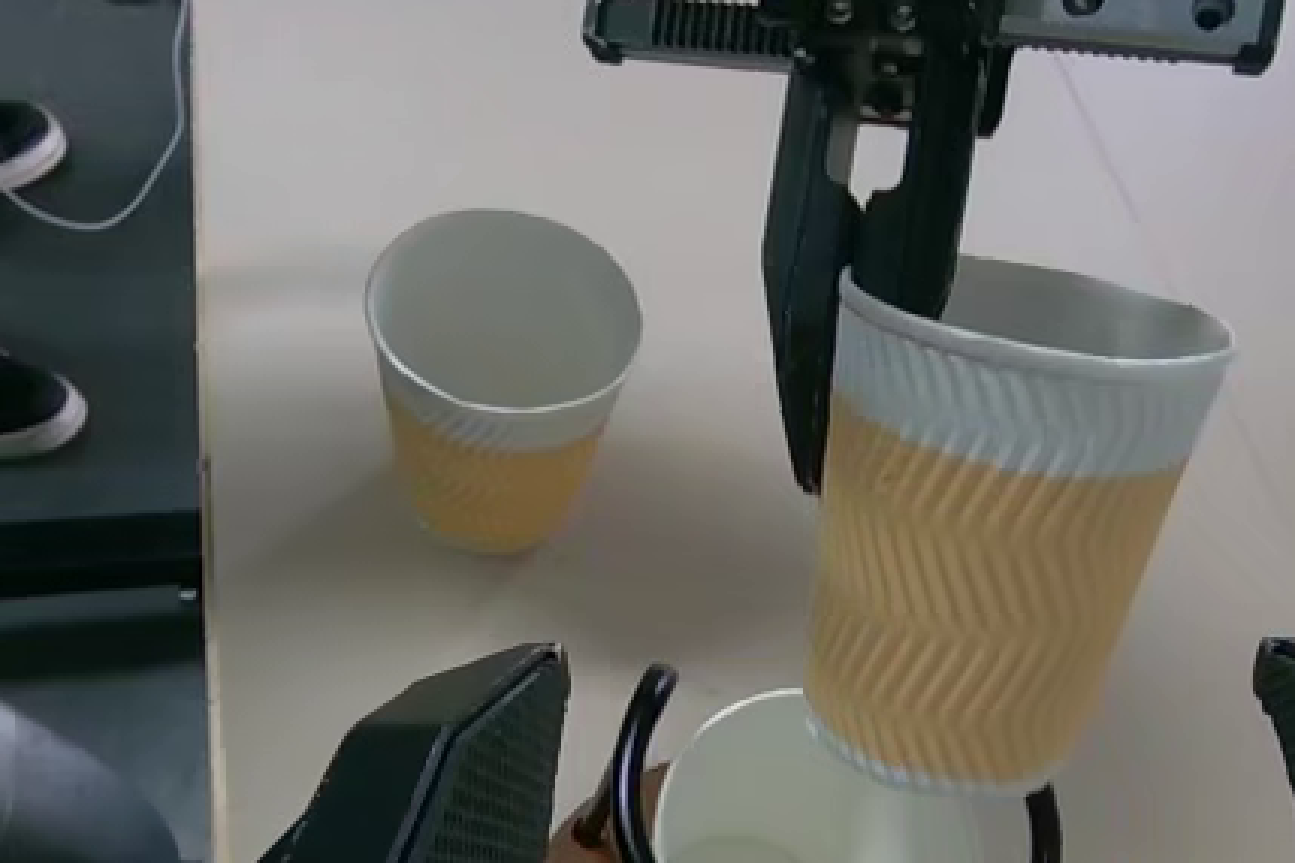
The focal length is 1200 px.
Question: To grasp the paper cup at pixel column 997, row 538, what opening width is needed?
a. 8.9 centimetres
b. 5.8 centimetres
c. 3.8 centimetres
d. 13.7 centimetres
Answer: b. 5.8 centimetres

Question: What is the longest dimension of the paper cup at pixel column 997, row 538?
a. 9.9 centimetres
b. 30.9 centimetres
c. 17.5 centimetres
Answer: a. 9.9 centimetres

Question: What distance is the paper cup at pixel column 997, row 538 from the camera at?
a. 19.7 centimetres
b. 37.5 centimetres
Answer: a. 19.7 centimetres

